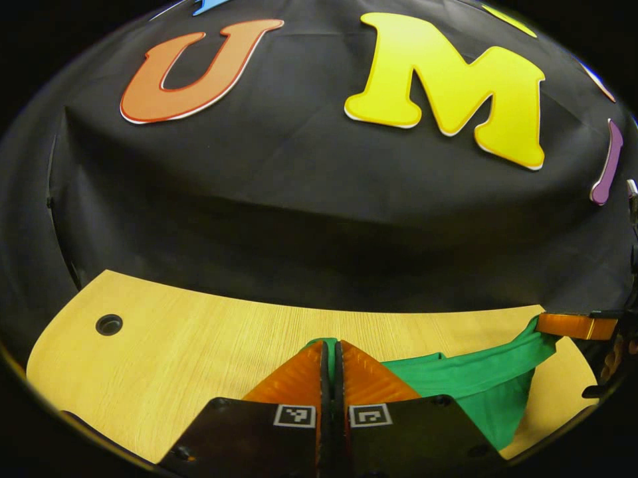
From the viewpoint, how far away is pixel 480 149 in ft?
0.723

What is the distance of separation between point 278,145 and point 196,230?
199 mm

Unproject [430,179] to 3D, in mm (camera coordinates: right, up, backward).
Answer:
(153, 95, -254)

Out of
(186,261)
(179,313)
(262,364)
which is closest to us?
(262,364)

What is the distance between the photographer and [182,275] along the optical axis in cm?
36.1

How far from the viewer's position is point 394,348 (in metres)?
0.260

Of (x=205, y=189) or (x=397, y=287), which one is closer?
(x=205, y=189)

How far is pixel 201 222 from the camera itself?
29.7 centimetres

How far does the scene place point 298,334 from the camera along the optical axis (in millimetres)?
277

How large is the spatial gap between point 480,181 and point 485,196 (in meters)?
0.030

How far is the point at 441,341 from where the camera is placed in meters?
0.262

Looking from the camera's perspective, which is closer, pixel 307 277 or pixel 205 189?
pixel 205 189

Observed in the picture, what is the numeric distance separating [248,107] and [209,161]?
9.9 cm

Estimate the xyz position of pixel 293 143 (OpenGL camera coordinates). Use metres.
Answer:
(-0.034, 0.136, -0.241)

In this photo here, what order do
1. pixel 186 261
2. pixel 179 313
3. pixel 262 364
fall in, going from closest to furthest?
pixel 262 364 < pixel 179 313 < pixel 186 261

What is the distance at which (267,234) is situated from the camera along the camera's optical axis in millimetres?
304

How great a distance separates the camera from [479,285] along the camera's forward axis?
0.330 metres

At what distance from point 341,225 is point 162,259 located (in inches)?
14.03

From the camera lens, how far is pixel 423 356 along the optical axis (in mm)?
231

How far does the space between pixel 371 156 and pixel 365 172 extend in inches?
1.04

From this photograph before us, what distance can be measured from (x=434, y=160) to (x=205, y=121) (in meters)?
0.319

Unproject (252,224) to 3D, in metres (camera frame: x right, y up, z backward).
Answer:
(-0.097, 0.025, -0.297)

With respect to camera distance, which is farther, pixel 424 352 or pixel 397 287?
pixel 397 287
